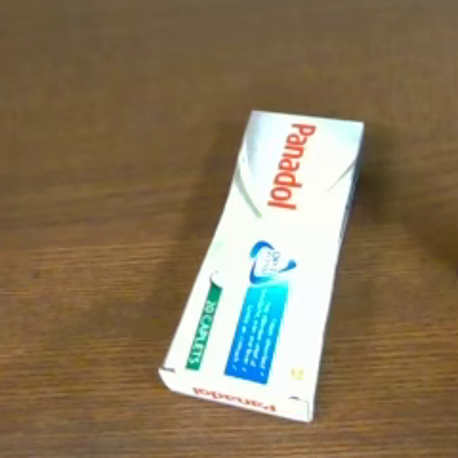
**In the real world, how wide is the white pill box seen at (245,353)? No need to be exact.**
About 5 cm.

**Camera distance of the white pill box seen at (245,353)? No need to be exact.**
Estimated at 20 cm.

